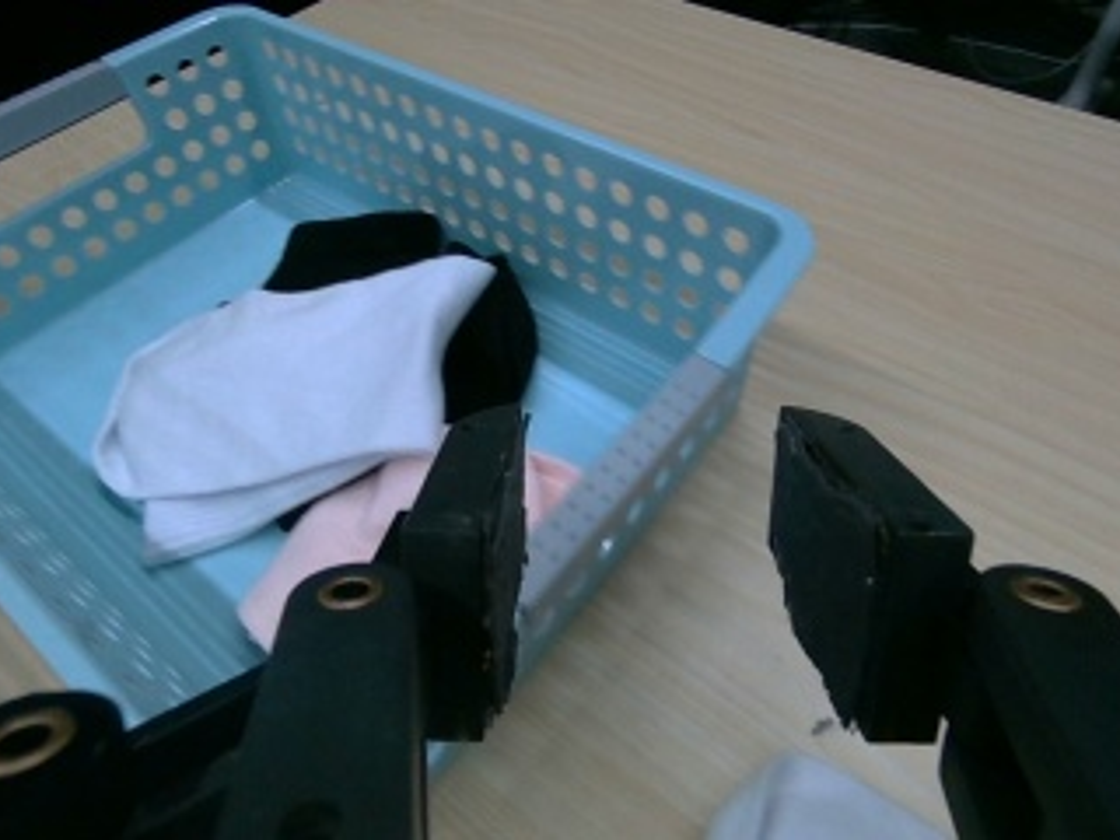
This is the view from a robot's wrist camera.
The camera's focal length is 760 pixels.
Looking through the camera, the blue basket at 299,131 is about 36.7 cm away.
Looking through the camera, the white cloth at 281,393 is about 25.4 cm away.
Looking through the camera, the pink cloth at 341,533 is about 24.1 cm away.
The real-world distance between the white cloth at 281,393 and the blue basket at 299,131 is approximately 17.7 cm.
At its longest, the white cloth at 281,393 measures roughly 14.1 cm.
